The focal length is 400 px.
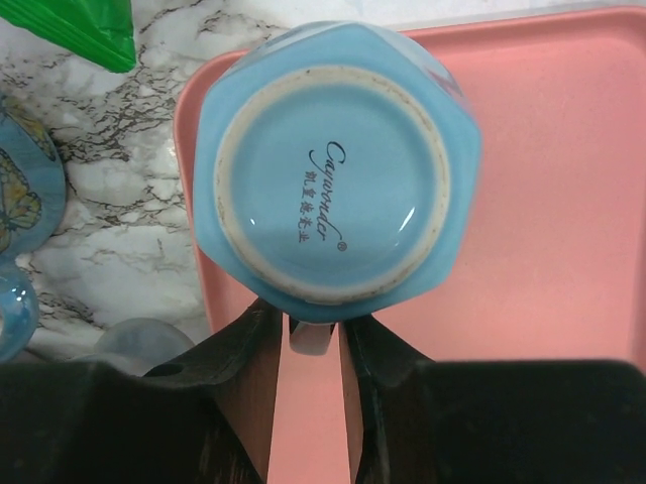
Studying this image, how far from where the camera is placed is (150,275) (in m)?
0.209

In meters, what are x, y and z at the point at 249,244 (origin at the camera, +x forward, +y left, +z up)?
(0.087, 0.017, 0.000)

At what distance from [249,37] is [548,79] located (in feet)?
0.438

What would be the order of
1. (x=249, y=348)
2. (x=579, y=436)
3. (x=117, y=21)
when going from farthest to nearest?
(x=117, y=21) → (x=249, y=348) → (x=579, y=436)

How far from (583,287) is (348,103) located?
17.6cm

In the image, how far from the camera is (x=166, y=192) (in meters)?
0.196

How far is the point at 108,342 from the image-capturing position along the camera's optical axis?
0.210 metres

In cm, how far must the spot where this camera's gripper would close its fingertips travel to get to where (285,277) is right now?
6.2

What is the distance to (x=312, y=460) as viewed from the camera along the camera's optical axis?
0.759 feet

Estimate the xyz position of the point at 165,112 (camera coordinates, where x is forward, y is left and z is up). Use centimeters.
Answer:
(18.7, 7.6, 6.2)

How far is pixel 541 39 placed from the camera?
0.553ft

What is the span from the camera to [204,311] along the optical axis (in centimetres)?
21.2

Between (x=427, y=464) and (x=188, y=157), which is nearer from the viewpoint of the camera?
(x=427, y=464)

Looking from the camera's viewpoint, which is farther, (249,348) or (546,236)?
(546,236)

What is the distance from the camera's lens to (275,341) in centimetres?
12.5

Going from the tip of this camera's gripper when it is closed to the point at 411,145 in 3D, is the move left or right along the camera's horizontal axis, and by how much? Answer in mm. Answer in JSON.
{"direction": "right", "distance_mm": 24}

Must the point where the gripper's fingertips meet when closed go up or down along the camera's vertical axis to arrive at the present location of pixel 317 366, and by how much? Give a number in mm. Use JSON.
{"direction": "down", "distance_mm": 47}

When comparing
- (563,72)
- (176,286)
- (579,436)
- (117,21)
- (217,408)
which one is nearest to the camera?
(579,436)

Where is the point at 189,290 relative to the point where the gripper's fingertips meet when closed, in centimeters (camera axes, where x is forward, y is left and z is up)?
(6.1, 6.6, -0.5)

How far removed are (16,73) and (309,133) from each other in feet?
0.607

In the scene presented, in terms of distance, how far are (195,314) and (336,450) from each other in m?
0.113

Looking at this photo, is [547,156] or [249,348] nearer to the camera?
[249,348]

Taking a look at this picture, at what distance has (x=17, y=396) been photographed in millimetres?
33

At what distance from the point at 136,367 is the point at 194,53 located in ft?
0.476

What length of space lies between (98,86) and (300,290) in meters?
0.164

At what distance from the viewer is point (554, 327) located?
201mm

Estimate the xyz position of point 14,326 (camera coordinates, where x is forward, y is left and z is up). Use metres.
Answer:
(0.179, 0.143, -0.038)
